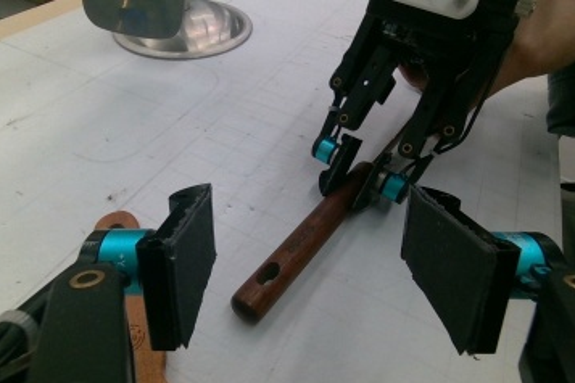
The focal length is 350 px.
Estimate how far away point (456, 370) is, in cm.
16.2
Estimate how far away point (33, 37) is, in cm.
34.9
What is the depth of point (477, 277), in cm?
7.1
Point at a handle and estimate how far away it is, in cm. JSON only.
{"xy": [256, 295], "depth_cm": 16.4}
